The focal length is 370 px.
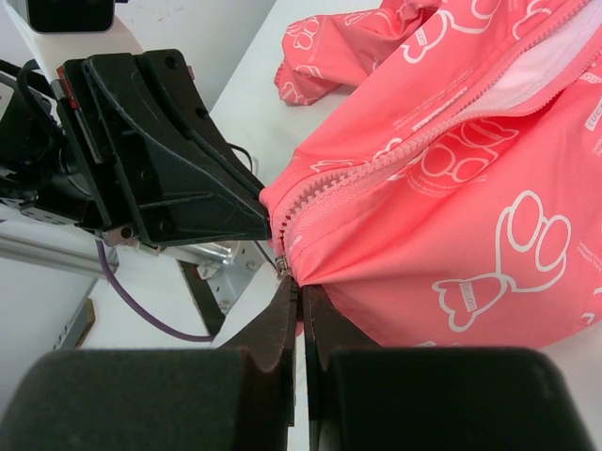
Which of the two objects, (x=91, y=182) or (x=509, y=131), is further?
(x=91, y=182)

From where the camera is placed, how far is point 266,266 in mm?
421

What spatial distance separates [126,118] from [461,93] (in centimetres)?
15.6

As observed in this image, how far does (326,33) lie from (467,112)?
0.296 m

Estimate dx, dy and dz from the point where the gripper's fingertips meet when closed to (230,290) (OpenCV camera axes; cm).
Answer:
(-8.8, 5.2, 29.5)

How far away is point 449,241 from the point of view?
14.2 cm

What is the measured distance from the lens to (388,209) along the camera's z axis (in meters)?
0.148

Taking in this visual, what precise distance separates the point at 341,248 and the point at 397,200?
0.032 m

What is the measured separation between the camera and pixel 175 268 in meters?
0.567

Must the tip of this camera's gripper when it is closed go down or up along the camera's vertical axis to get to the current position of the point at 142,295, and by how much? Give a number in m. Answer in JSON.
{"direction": "down", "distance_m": 0.089}

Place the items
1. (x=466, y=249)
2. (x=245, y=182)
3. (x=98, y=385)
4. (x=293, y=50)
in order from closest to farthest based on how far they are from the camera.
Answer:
1. (x=98, y=385)
2. (x=466, y=249)
3. (x=245, y=182)
4. (x=293, y=50)

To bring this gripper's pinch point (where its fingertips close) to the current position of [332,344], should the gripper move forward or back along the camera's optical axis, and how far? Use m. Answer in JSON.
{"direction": "back", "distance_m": 0.068}

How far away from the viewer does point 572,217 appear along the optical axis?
0.159 meters

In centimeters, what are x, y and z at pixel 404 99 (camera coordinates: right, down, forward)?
(4.4, -5.7, 16.2)

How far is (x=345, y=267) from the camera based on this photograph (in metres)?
0.138

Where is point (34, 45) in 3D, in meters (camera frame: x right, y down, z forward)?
(-0.134, -0.090, 0.181)

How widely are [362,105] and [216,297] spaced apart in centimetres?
35.5

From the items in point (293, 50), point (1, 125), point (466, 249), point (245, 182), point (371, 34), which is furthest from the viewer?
point (293, 50)

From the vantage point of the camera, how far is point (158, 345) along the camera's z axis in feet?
1.730

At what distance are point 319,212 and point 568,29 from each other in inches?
5.44

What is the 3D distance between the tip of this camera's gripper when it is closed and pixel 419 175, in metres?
0.067

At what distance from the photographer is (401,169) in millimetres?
148

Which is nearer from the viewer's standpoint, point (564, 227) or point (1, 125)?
point (564, 227)

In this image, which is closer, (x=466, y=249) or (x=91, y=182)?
(x=466, y=249)

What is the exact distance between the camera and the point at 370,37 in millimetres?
354

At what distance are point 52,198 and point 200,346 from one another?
25.4cm

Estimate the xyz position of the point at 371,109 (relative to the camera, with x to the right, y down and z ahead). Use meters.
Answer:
(0.029, -0.052, 0.163)
